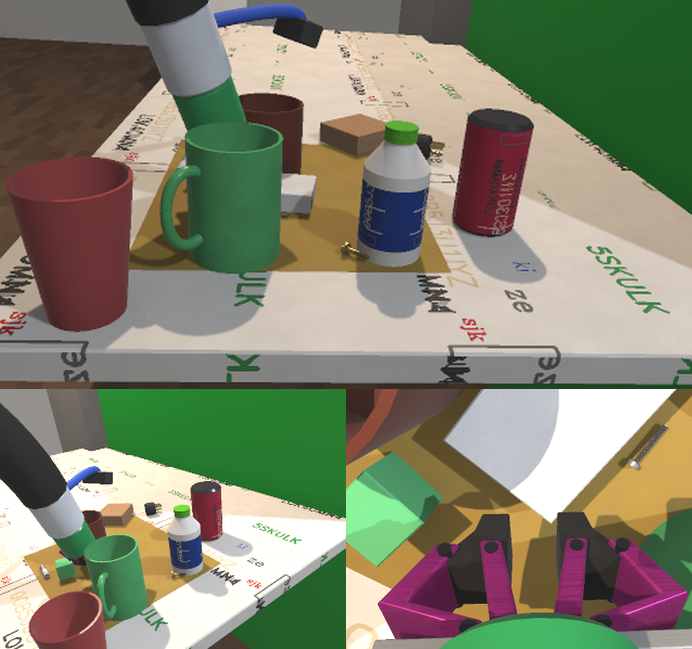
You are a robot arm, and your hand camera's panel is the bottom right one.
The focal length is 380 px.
depth from camera for the box @ (568, 395)
a: 37 mm
b: 72 mm
c: 142 mm
c
The block @ (381, 508) — depth?
a: 157 mm
b: 79 mm
a
Can you tell me which is farther away, the spot at pixel (582, 509) or the spot at pixel (646, 409)?
a: the spot at pixel (582, 509)
b: the spot at pixel (646, 409)
a
How far is the spot at pixel (386, 566) from me, looking through this camera?
a: 138 mm
b: 92 mm
c: 206 mm
d: 61 mm
c
Please verify whether the lens is less than 90 mm from the bolt @ (646, 449).
a: Yes
b: No
b
Estimate depth: the spot at pixel (352, 401).
a: 106 mm
b: 167 mm
c: 68 mm
b
What's the z-distance of the spot at pixel (463, 415) from the camera?
a: 148 mm
b: 1113 mm
c: 568 mm
d: 290 mm
a
